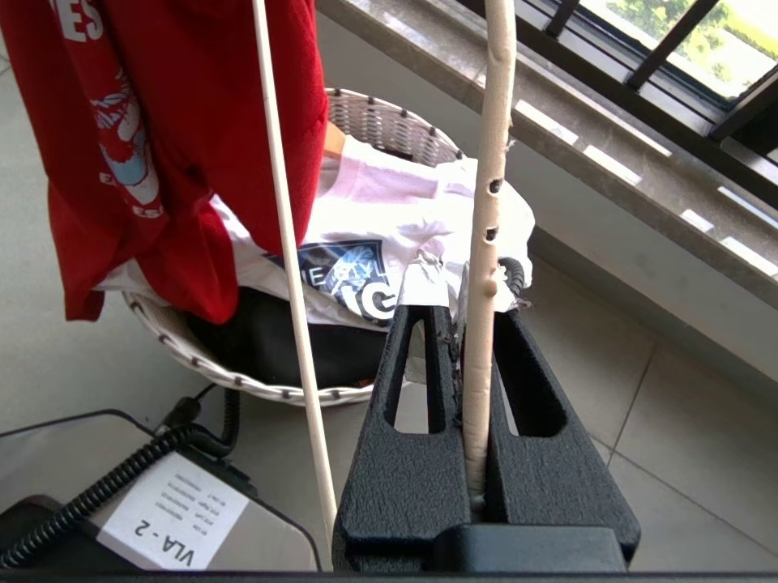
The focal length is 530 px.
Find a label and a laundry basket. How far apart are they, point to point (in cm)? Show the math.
Label: pixel (176, 515), depth: about 49.7 cm
Laundry basket: pixel (378, 122), depth: about 61.3 cm
Gap in the image plane: about 45.1 cm
Depth gap = 61.3 - 49.7 = 11.6 cm
Total distance = sqrt(gap in the image plane^2 + depth gap^2) = sqrt(45.1^2 + 11.6^2) = 46.6 cm
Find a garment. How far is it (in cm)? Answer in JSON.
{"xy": [392, 209], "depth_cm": 54.9}
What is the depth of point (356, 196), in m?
0.57
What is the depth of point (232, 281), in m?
0.51
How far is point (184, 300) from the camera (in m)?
0.49
